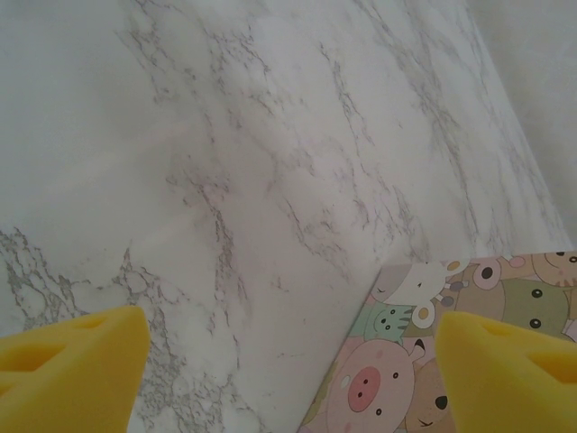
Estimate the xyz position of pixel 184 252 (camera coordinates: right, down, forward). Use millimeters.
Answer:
(-59, 21, 202)

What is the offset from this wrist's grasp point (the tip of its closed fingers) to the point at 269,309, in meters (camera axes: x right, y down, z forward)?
(-0.013, 0.031, 0.132)

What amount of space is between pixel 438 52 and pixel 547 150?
10.79 inches

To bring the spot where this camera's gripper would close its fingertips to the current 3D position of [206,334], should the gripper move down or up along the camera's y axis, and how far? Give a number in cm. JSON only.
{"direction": "down", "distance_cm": 3.8}

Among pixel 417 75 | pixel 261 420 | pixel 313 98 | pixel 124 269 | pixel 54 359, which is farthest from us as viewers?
pixel 417 75

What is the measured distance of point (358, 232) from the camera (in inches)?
11.29

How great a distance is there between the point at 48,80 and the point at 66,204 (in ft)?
0.21

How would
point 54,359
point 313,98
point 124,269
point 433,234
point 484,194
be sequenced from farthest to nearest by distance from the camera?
point 484,194, point 433,234, point 313,98, point 124,269, point 54,359

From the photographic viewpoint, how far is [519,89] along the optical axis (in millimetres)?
521

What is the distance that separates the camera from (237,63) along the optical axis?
24.5cm

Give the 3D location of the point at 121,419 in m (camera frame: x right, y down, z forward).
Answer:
(-0.039, 0.048, 0.083)

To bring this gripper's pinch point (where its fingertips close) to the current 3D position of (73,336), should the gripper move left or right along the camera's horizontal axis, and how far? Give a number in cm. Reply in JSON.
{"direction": "left", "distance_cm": 4.6}

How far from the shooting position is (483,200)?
417 mm

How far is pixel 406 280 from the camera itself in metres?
0.26

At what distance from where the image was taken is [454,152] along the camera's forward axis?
39.7 centimetres

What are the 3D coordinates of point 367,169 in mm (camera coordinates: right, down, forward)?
(70, -41, 305)

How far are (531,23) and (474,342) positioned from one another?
577mm

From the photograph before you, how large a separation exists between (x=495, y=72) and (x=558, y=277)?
0.42 m

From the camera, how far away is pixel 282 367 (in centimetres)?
22.6

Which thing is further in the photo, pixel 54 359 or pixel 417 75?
pixel 417 75

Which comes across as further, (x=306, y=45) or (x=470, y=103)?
(x=470, y=103)

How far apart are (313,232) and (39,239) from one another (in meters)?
0.17

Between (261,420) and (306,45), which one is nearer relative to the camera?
(261,420)

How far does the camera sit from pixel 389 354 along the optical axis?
0.738ft

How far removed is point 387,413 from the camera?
19.7cm

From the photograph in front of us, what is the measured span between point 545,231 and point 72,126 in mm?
600

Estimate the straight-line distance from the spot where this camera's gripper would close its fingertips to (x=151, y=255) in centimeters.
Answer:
12.2
